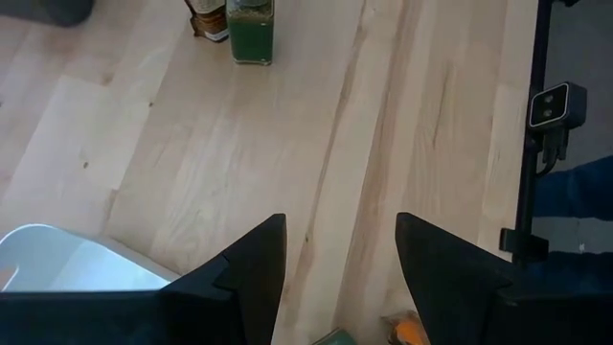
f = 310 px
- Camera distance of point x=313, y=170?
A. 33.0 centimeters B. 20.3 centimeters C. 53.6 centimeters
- A
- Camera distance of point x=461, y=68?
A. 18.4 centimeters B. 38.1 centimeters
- B
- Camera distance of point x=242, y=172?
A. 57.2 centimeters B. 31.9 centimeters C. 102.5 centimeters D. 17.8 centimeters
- B
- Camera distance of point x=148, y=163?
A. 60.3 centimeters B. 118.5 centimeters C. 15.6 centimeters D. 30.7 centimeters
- D
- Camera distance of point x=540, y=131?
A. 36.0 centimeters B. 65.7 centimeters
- A
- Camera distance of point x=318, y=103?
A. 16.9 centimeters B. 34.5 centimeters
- B
